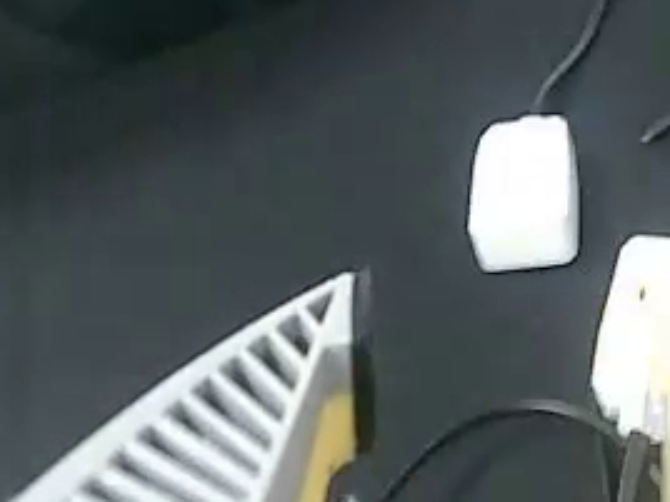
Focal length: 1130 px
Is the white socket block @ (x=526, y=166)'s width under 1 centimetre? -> No
